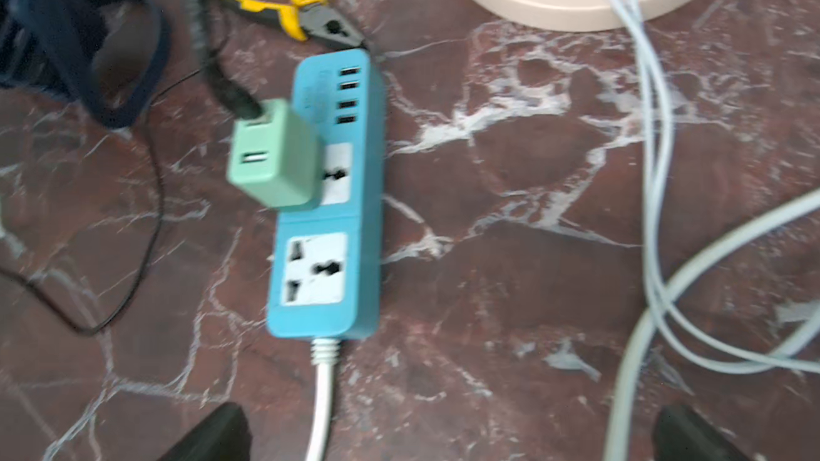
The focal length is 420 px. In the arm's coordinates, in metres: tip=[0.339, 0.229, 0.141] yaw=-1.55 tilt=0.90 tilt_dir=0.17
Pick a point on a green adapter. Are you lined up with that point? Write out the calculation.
Green adapter: pixel (273, 162)
Going straight down, the gripper lands at: (498, 403)
Gap right in the image ≈ -0.093 m
Gap up in the image ≈ 0.093 m
Image right, in the arm's axes = (cos(yaw), sin(yaw)) = (cos(-1.55), sin(-1.55)) = (0.021, -1.000)
Image up, in the arm's axes = (-sin(yaw), cos(yaw)) = (1.000, 0.021)
Move = gap right · image right + gap up · image up = -0.093 · (0.021, -1.000) + 0.093 · (1.000, 0.021) = (0.091, 0.095) m
Target = tip + move = (0.339, 0.229) + (0.091, 0.095) = (0.430, 0.324) m
Length of the move = √(0.091² + 0.095²) = 0.132 m
Lined up (within 0.02 m)? 0.132 ≥ 0.02, so no
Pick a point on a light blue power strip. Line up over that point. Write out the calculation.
Light blue power strip: pixel (363, 204)
Going straight down, the gripper lands at: (498, 403)
Gap right in the image ≈ -0.068 m
Gap up in the image ≈ 0.091 m
Image right, in the arm's axes = (cos(yaw), sin(yaw)) = (cos(-1.55), sin(-1.55)) = (0.021, -1.000)
Image up, in the arm's axes = (-sin(yaw), cos(yaw)) = (1.000, 0.021)
Move = gap right · image right + gap up · image up = -0.068 · (0.021, -1.000) + 0.091 · (1.000, 0.021) = (0.090, 0.070) m
Target = tip + move = (0.339, 0.229) + (0.090, 0.070) = (0.429, 0.299) m
Length of the move = √(0.090² + 0.070²) = 0.114 m
Lined up to begin with (within 0.02 m)? 0.114 ≥ 0.02, so no
